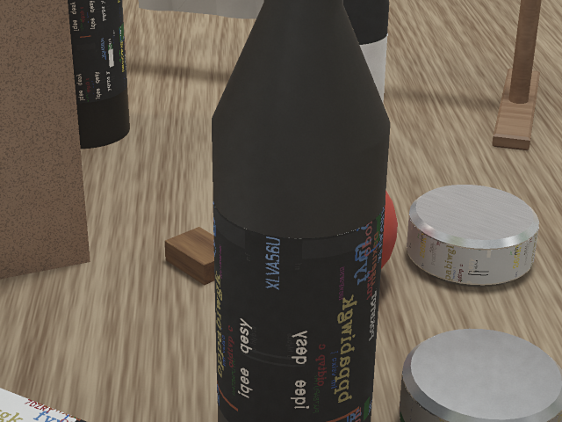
From where the camera sits, does the surface at [18, 105] lie nearer than the surface at [489, 80]?

yes

In three-dimensional space, how far apart are the block seen at [192, 254] and the can seen at [471, 235]? Tell me briefly.

approx 179 mm

how far is the surface at [18, 105] from the surface at [527, 393] in real life
Tell me briefly.

Just about 339 mm.

How far into the scene is the surface at [263, 16], counting from the camera? Tell me briefly.

420 mm or so.

Which is farther from the spot the photo was taken from, the surface at [154, 251] or the surface at [243, 5]? Answer in a sentence.

The surface at [243, 5] is the more distant one.

If I'm looking through this camera, how far away is the can seen at [471, 235]? Tell me briefly.

Estimated at 670 mm.

